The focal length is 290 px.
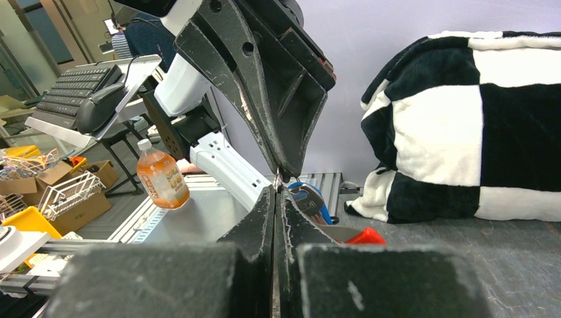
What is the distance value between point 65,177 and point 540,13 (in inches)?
120.67

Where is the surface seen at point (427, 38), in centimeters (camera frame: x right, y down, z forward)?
(25.3, -20.6, 48.4)

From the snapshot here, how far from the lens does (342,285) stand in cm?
3.0

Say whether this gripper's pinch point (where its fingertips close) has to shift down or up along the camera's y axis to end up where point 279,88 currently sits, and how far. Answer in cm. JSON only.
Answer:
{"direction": "up", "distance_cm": 6.4}

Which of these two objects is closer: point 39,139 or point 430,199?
point 430,199

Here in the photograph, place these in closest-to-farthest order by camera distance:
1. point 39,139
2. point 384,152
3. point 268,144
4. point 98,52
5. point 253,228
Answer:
point 253,228
point 268,144
point 384,152
point 39,139
point 98,52

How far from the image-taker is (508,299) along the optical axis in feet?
1.338

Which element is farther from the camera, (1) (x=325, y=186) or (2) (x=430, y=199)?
(1) (x=325, y=186)

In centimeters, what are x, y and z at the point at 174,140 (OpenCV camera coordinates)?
(-17.6, -3.3, 48.0)

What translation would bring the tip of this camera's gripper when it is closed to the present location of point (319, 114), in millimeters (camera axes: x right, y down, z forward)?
(29, -48, 48)

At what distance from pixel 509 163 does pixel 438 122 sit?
0.112m

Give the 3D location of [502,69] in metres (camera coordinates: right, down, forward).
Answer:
(0.336, -0.135, 0.426)

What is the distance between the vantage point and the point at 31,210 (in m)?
1.979

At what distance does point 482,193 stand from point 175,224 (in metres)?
0.662

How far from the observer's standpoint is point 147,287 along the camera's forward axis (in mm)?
30

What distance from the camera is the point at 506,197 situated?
0.435 m

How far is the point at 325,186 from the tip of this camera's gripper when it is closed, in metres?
0.593

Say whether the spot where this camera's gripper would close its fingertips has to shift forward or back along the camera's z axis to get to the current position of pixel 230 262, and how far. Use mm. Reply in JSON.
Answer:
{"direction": "back", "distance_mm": 116}

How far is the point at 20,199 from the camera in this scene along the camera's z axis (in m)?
2.432

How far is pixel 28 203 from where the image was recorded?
95.59 inches

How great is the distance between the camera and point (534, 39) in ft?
1.387

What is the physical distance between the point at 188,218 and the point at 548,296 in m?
0.702

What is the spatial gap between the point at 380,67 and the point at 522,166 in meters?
0.310

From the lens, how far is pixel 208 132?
505 mm

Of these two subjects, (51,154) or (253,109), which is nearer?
(253,109)

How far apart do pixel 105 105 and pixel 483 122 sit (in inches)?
22.79

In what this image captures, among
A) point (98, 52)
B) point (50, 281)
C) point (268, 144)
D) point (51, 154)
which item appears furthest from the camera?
point (98, 52)
